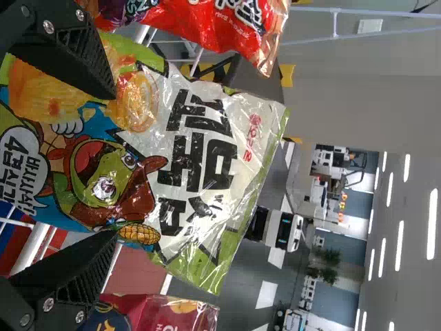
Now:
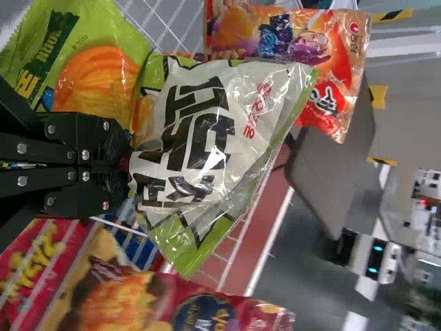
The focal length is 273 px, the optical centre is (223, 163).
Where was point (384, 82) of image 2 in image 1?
[292, 61]
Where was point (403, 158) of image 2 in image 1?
[307, 135]
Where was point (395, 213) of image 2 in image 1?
[298, 189]
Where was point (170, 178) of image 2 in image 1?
moved
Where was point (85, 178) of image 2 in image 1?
moved
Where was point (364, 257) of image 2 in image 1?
[274, 230]
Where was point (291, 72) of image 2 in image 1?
moved
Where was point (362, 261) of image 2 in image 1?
[272, 234]
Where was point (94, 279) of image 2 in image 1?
out of view
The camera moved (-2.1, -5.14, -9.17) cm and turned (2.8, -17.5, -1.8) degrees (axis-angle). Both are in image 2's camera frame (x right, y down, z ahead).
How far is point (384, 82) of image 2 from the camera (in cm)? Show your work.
Match in image 1: (292, 61)
Lens distortion: small
Corrected for the turn = (292, 61) rotated by (-2.8, 17.5, 1.8) degrees = (393, 67)
Parallax in y = 67 - 82 = -15 px
Pixels from centre = 67 - 163 = -96 px
Depth = (focal length × move down - pixels from centre × move ahead) / parallax = (273 × (-5.14) - (-96) × (-9.17)) / (-15) = (-1403.22 - 880.32) / (-15) = -2283.54 / (-15) = 152.2 cm
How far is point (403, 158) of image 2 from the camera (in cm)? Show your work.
Match in image 1: (307, 135)
Lens distortion: small
Corrected for the turn = (307, 135) rotated by (-2.8, 17.5, 1.8) degrees = (412, 150)
Parallax in x = 412 - 403 = 9 px, too small to triangulate
Depth ≈ 186.0 cm
